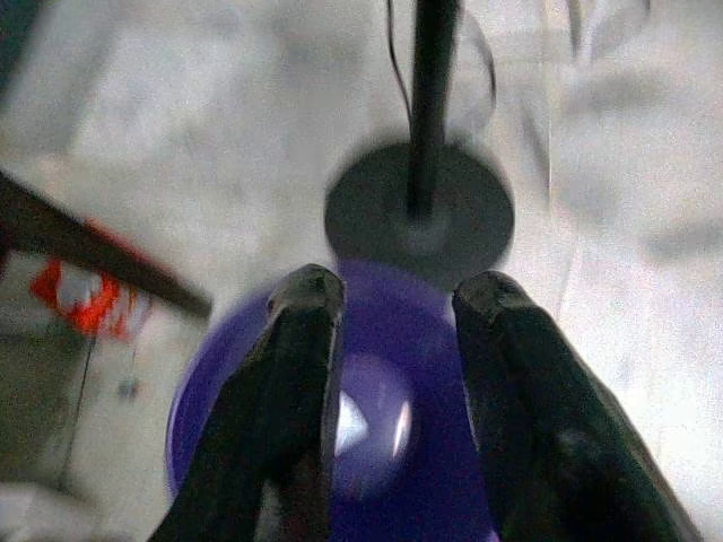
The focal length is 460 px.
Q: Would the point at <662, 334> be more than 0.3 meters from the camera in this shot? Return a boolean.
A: true
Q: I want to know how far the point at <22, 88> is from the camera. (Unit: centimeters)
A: The camera is 86.9 centimeters from the point at <22, 88>.
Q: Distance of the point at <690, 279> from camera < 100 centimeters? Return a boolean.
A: true
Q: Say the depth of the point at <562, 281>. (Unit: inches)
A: Close to 26.7 inches.
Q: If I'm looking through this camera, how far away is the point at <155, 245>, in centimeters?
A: Maybe 76.1 centimeters.
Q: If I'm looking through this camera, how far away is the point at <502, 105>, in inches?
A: Looks like 30.4 inches.
